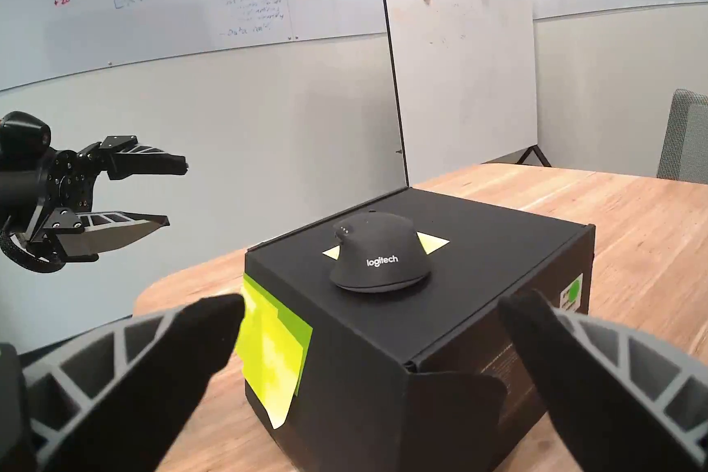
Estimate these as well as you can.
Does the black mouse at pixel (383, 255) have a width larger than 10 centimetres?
No

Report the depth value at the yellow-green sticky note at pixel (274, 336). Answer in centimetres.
The depth is 30.8 centimetres.

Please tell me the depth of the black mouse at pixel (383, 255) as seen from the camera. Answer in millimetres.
257 millimetres or so.

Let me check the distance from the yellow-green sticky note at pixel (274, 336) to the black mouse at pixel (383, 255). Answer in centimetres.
It comes to 12.4 centimetres.

